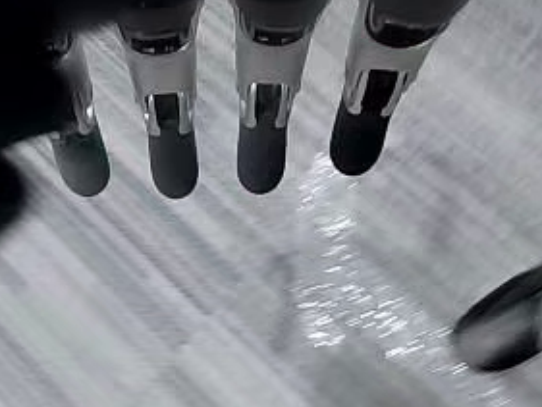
distance from camera to pixel column 89, row 321 - 0.691 m.
pixel column 216, row 240 depth value - 0.668 m.
camera-to-pixel column 31, row 274 distance - 0.710 m.
Euclidean distance pixel column 334, row 359 to pixel column 31, row 274 - 0.388 m.
distance between pixel column 469, row 70 and pixel column 122, row 328 - 0.476 m.
